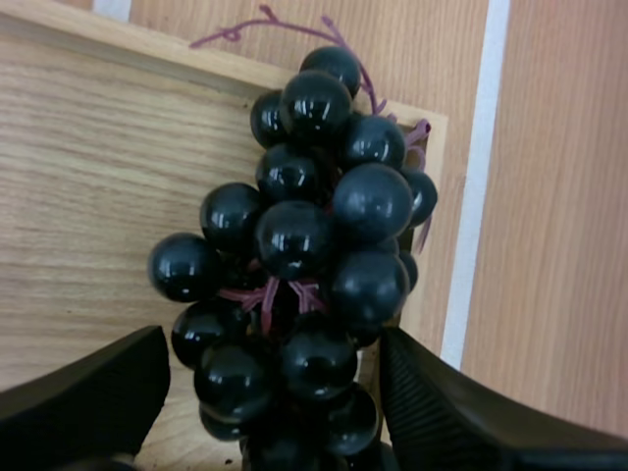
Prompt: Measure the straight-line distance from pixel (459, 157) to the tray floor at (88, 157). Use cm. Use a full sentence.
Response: distance from pixel (459, 157) to the tray floor at (88, 157) is roughly 15.5 centimeters

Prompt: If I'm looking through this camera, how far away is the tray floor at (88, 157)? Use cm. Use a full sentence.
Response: The camera is separated from the tray floor at (88, 157) by 13.0 centimeters.

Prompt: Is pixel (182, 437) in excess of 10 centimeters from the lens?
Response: Yep.

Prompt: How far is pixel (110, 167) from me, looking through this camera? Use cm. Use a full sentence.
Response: Pixel (110, 167) is at a depth of 13.2 centimeters.

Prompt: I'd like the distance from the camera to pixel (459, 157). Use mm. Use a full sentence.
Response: The distance from the camera to pixel (459, 157) is 179 millimeters.

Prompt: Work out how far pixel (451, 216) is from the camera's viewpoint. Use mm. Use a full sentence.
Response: Pixel (451, 216) lies at roughly 179 millimeters from the camera.

